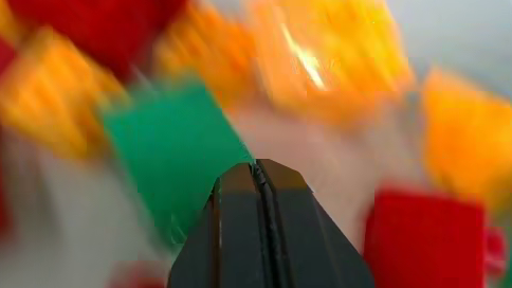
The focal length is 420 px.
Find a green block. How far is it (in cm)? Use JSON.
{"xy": [174, 141], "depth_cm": 12.0}
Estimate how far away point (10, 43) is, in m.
0.14
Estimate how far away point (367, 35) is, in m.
0.15
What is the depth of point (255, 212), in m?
0.07
